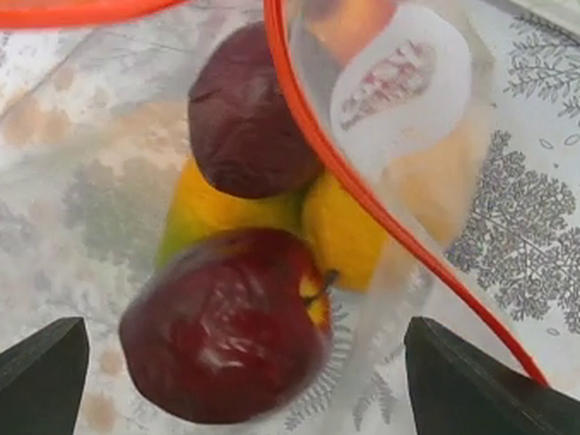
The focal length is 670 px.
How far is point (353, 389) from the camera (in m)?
0.388
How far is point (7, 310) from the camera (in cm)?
54.2
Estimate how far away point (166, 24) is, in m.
0.468
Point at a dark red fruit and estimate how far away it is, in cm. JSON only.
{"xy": [224, 334], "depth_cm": 22.8}
